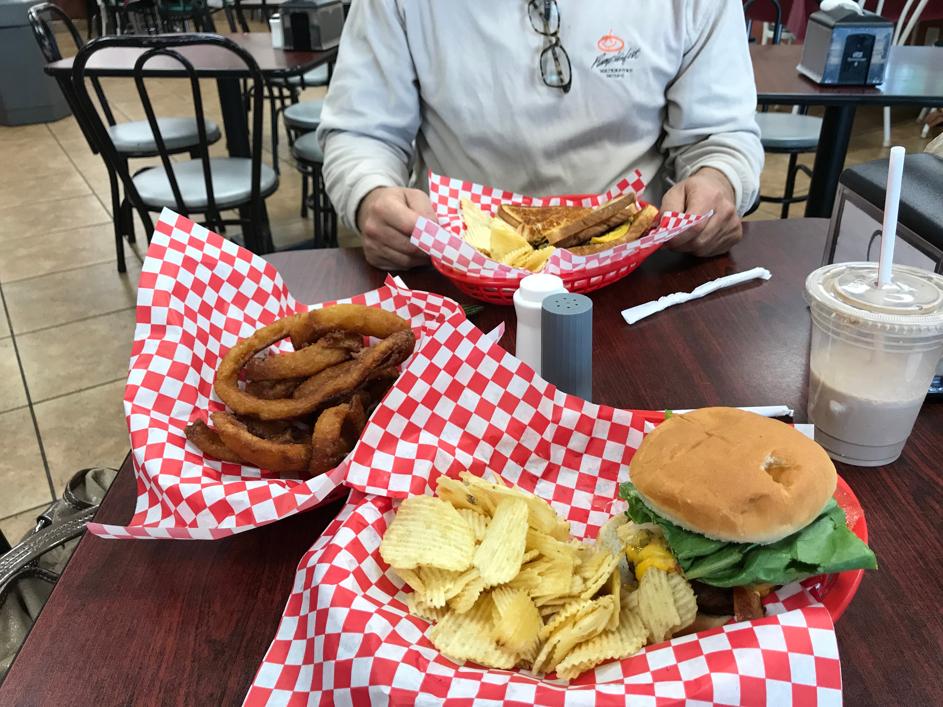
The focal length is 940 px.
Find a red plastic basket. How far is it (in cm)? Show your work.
Position in the image: (570, 281)
Edge pixels: (456, 286), (649, 254)
Span in pixels = √((649 - 456)² + (286 - 254)²) = 196 px
Real span ≈ 17.5 cm
Depth = focal length · real span / span in pixels = 940 · 17.5 / 196 = 83.9 cm
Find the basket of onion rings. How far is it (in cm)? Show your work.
Position in the image: (253, 385)
Edge pixels: (100, 535), (389, 277)
Span in pixels = √((389 - 100)² + (535 - 277)²) = 387 px
Real span ≈ 28.7 cm
Depth = focal length · real span / span in pixels = 940 · 28.7 / 387 = 69.7 cm
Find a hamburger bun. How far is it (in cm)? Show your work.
Position in the image: (733, 475)
Edge pixels: (631, 462), (833, 488)
Span in pixels = √((833 - 631)² + (488 - 462)²) = 204 px
Real span ≈ 11.7 cm
Depth = focal length · real span / span in pixels = 940 · 11.7 / 204 = 53.9 cm
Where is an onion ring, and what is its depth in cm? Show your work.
Position in the image: (315, 399)
Edge pixels: (213, 387), (411, 351)
Span in pixels = √((411 - 213)² + (387 - 351)²) = 201 px
Real span ≈ 14.7 cm
Depth = focal length · real span / span in pixels = 940 · 14.7 / 201 = 68.7 cm
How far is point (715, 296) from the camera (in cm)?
87.3
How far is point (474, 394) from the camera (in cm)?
64.4
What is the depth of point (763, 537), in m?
0.524
